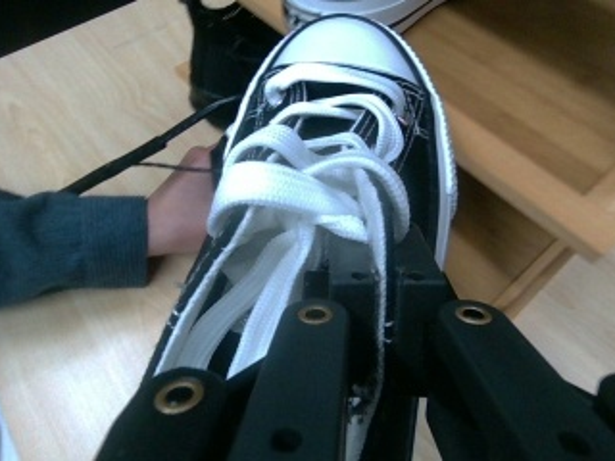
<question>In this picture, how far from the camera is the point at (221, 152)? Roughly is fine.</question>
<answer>~0.32 meters</answer>
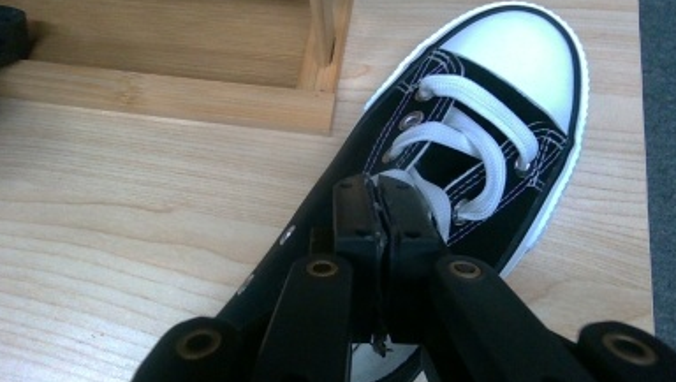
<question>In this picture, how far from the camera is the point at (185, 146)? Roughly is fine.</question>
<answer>~0.20 meters</answer>
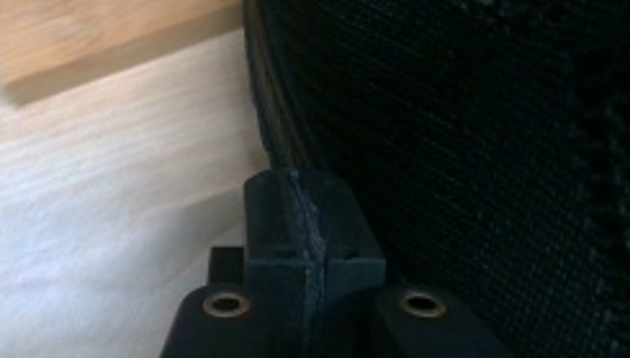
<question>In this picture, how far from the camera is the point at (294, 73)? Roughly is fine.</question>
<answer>~0.10 meters</answer>
